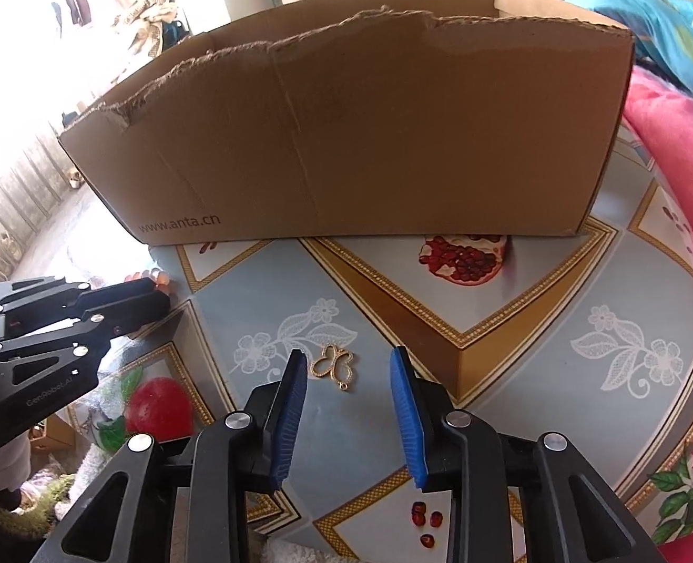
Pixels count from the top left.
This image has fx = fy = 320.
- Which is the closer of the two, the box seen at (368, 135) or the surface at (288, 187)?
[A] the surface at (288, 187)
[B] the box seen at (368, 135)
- [B] the box seen at (368, 135)
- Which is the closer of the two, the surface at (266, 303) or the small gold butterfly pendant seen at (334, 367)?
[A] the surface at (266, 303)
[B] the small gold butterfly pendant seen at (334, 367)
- [B] the small gold butterfly pendant seen at (334, 367)
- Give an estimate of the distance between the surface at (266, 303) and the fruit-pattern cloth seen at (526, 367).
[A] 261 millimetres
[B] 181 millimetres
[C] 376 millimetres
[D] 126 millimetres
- [D] 126 millimetres
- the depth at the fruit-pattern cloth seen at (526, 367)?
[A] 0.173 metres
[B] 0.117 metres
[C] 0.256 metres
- [B] 0.117 metres
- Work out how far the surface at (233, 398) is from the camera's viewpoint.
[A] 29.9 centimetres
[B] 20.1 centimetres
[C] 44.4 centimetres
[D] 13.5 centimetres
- [D] 13.5 centimetres
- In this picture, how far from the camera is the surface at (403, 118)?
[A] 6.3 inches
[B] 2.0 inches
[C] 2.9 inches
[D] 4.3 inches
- [D] 4.3 inches
